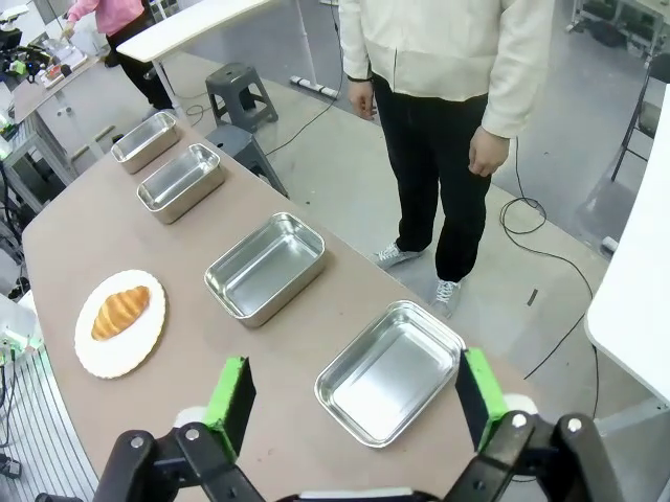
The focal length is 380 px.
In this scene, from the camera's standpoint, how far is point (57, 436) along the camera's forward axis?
0.66m

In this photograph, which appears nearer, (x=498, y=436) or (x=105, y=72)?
(x=498, y=436)

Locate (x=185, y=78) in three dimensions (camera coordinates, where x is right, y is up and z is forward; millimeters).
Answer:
(-1400, 1687, 3064)

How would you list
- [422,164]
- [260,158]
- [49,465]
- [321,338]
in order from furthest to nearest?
1. [260,158]
2. [422,164]
3. [49,465]
4. [321,338]

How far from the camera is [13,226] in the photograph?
5.864 ft

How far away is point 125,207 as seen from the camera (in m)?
0.81

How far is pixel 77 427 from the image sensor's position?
20.56 inches

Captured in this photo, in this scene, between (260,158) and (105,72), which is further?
(105,72)

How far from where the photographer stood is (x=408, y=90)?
0.79m

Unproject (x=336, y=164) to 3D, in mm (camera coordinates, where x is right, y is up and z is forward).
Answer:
(6, 534, 2087)

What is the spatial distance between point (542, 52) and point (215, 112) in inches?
88.71

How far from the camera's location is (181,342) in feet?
1.93

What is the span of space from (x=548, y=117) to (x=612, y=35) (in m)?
2.14

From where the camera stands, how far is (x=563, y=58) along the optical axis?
244.5 centimetres

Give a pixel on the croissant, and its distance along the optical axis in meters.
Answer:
(120,312), 0.596 meters

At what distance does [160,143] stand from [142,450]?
3.132ft

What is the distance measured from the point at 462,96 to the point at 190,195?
24.31 inches

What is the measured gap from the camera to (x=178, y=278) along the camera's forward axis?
0.66 m
